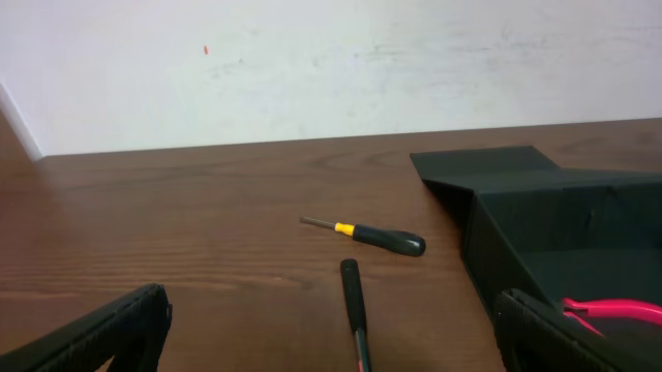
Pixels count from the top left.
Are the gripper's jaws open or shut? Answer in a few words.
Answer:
They are open
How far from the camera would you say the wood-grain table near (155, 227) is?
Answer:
16.4 inches from the camera.
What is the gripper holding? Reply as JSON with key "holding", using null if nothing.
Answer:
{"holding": null}
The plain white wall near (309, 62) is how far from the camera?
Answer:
It's roughly 21.7 inches from the lens.
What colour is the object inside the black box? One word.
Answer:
Red
